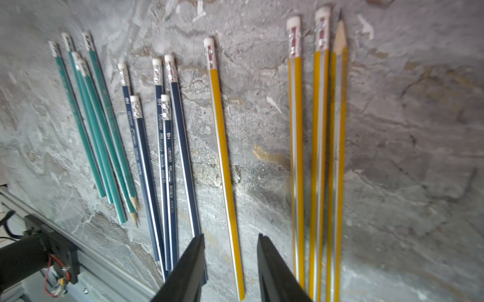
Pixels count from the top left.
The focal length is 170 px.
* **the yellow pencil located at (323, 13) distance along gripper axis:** 0.05 m
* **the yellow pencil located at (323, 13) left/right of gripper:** right
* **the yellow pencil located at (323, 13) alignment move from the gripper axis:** 0.05 m to the right and 0.11 m up
